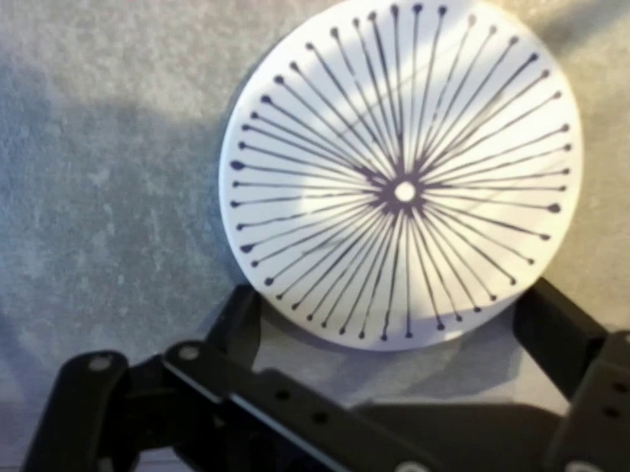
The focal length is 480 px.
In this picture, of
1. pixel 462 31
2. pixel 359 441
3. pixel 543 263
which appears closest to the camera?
pixel 359 441

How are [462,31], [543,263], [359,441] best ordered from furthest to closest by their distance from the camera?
[543,263] → [462,31] → [359,441]

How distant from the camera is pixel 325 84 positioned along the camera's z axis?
0.428 ft

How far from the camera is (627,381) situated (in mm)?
96

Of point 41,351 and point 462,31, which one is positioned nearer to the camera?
point 462,31

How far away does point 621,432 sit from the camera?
81mm

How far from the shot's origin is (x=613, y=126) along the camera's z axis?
5.72 inches

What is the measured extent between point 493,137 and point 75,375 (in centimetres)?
12.2

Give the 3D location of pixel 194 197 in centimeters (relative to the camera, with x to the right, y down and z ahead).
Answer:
(-3.6, -1.1, 14.0)

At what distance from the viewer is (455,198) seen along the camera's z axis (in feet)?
0.467

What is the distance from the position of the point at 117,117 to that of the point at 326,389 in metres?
0.109

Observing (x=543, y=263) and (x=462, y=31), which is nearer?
(x=462, y=31)

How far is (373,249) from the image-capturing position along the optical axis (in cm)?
14.5

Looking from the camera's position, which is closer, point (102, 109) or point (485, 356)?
point (102, 109)

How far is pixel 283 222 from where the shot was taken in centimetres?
14.0

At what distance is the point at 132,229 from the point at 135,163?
20mm

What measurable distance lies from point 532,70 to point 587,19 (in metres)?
0.021

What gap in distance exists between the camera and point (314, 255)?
0.472ft

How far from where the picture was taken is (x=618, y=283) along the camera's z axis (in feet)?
0.531

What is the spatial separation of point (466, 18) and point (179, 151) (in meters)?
0.085

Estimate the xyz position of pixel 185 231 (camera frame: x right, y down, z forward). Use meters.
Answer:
(-0.039, -0.001, 0.143)

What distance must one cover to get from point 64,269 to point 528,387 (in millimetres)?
160

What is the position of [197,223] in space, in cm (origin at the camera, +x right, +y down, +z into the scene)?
(-3.5, -0.4, 14.3)
